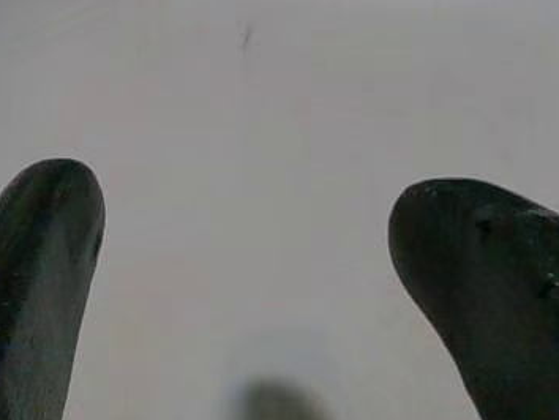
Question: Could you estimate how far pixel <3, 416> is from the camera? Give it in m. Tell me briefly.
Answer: Pixel <3, 416> appears at a camera distance of 0.06 metres.

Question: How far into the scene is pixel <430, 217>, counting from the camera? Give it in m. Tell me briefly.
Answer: The camera depth at pixel <430, 217> is 0.10 metres.

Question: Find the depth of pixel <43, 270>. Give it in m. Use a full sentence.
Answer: From the viewpoint of this photo, pixel <43, 270> is 0.07 metres away.

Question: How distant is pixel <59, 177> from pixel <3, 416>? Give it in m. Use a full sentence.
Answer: The vector from pixel <3, 416> to pixel <59, 177> has a length of 0.04 metres.

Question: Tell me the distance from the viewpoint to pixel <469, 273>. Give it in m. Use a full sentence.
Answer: In this image, the depth of pixel <469, 273> is roughly 0.09 metres.

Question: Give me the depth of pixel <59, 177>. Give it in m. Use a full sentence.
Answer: From where the picture was taken, pixel <59, 177> is about 0.09 metres away.

